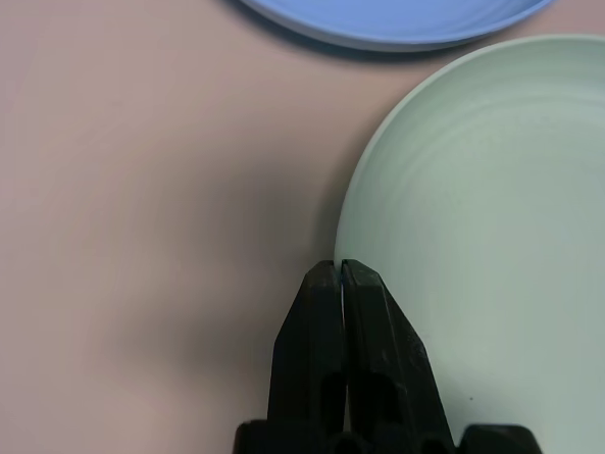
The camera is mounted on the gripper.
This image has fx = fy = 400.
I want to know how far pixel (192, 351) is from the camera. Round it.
about 0.14m

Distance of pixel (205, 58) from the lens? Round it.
about 0.16m

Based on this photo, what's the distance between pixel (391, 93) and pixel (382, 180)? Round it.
about 0.05m

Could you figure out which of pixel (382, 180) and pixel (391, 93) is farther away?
pixel (391, 93)

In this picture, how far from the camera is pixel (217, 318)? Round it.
about 0.14m

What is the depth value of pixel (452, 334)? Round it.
about 0.13m

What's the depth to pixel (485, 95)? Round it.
about 0.14m

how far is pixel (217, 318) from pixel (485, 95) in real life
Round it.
about 0.12m

